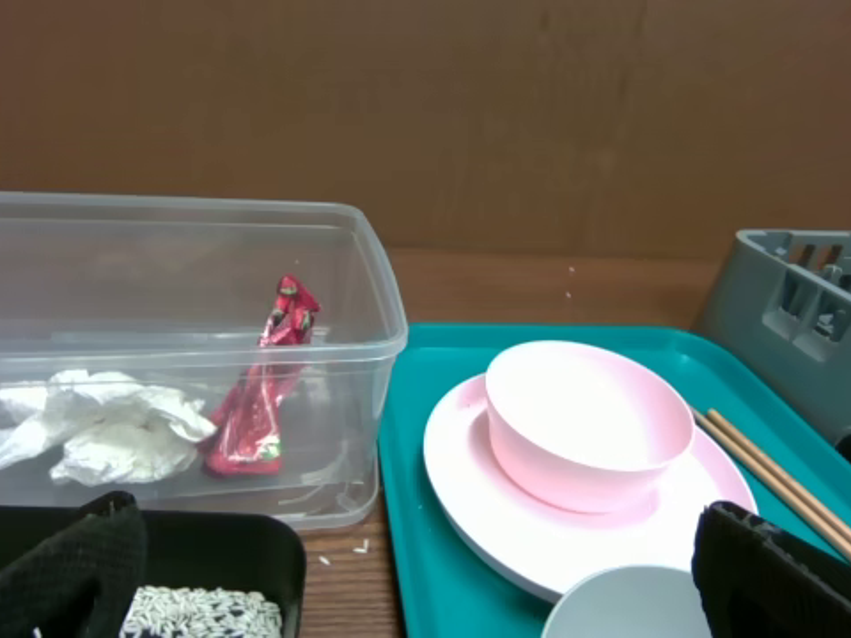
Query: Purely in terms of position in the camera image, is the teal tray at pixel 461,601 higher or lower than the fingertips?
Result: lower
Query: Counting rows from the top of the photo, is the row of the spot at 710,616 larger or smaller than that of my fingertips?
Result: larger
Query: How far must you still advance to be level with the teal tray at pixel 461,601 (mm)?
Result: roughly 112 millimetres
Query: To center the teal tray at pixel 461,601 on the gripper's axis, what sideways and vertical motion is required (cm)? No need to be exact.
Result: right by 2 centimetres, then down by 16 centimetres
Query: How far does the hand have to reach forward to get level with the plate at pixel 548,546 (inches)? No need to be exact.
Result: roughly 6 inches
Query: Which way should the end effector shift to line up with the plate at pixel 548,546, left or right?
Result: right
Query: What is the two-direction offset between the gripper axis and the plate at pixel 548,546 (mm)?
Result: right by 65 millimetres, then down by 159 millimetres
